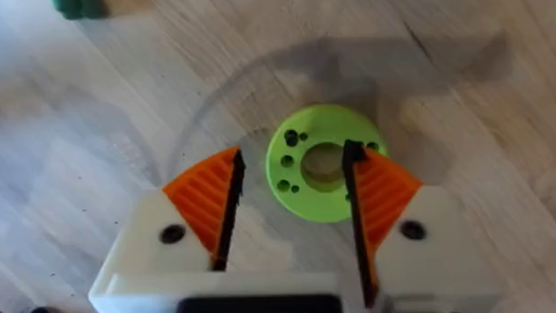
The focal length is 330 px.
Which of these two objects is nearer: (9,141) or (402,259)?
(402,259)

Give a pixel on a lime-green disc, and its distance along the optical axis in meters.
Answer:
[324, 173], 0.256 meters

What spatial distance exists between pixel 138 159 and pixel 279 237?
135 mm

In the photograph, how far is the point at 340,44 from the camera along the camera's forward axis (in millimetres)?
244

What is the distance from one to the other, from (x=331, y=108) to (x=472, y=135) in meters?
0.112

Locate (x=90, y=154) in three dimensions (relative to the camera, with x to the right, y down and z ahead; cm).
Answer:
(-15.9, -0.2, 28.2)

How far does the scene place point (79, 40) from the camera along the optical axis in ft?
0.868

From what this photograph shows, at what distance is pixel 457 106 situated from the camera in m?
0.244

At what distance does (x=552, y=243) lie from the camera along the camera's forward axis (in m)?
0.259

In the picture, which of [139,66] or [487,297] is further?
[139,66]

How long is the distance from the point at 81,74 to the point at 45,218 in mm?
134

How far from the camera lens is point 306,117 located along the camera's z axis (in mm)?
229

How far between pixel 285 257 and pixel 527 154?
8.07 inches

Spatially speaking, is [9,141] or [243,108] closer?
[243,108]

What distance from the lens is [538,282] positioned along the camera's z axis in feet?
0.878

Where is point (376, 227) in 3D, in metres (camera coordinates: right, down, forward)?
(0.042, 0.030, 0.141)

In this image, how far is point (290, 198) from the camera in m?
0.249

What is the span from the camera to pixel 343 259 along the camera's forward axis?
280 mm
